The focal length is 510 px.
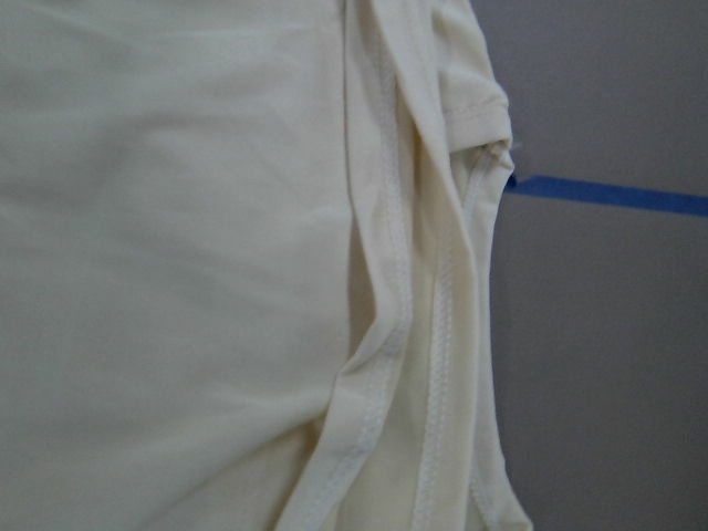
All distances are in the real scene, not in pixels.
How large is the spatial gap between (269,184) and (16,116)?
0.301ft

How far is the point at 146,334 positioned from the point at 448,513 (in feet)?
0.424

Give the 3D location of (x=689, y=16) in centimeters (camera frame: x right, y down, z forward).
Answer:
(17.1, -12.7, 25.9)

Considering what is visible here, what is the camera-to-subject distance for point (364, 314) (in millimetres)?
196

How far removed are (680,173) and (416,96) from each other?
0.137 meters

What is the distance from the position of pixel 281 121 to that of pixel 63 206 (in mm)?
83

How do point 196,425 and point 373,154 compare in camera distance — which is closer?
point 196,425

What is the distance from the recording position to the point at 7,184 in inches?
6.84

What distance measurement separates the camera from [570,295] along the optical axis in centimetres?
22.4

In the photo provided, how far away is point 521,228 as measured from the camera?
0.732 feet

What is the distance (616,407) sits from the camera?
223 millimetres

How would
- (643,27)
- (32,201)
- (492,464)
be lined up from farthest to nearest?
(643,27)
(492,464)
(32,201)

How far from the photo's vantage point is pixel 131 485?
169 millimetres

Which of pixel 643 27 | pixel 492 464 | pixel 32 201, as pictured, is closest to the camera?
pixel 32 201

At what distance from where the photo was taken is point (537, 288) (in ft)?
0.725

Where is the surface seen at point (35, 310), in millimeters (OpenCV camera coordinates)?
(-106, 15, 169)

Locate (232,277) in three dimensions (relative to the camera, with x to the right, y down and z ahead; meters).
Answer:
(-0.045, 0.005, 0.186)

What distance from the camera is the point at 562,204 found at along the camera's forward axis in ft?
0.752

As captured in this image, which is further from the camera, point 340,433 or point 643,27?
point 643,27

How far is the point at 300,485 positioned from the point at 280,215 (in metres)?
0.098

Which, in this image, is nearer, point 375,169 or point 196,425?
point 196,425

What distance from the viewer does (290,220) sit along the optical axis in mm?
193

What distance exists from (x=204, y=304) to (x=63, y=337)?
0.046 m
